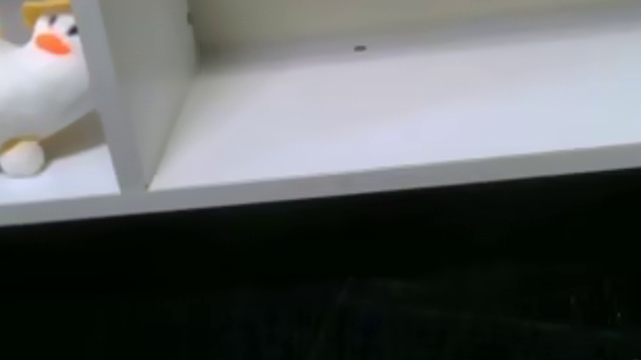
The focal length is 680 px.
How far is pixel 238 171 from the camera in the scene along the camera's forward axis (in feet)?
1.074

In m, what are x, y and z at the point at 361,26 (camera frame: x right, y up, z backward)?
(0.028, 0.110, -0.483)

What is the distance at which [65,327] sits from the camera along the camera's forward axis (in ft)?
1.244

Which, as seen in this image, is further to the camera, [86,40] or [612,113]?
[612,113]

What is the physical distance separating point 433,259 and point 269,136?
12.1 cm

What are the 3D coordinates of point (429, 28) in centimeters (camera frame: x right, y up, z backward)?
(7.6, 10.6, -47.7)

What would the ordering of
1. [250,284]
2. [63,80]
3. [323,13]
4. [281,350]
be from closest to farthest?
[63,80] < [281,350] < [250,284] < [323,13]

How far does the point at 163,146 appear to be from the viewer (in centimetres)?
35.2

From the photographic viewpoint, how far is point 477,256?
397 millimetres

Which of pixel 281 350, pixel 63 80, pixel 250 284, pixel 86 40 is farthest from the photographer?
pixel 250 284

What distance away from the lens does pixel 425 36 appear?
468mm

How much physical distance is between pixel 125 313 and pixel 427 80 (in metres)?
0.221

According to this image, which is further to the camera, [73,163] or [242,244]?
[242,244]

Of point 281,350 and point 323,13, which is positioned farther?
point 323,13

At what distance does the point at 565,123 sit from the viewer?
1.137ft

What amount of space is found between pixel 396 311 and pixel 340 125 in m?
0.102

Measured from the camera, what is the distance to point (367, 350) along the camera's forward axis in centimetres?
34.6

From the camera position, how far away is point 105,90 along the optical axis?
29.8 cm

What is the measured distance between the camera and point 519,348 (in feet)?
1.114

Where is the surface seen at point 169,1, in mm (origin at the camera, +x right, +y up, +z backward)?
(-91, 107, -400)

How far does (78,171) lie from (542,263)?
25.5 cm

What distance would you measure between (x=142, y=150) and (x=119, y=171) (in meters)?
0.014

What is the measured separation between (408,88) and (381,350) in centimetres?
15.0
